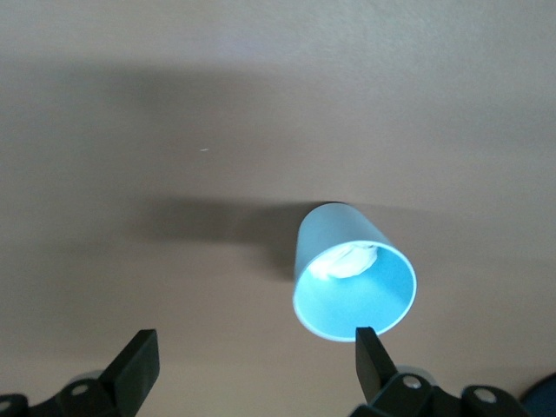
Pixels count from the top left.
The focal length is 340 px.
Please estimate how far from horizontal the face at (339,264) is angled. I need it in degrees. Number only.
10

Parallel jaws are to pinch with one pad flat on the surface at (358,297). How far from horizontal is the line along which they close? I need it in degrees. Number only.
10

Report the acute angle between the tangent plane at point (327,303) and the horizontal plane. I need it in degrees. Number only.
83

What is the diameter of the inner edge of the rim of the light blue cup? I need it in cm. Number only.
7.1

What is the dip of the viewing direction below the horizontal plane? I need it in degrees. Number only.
65

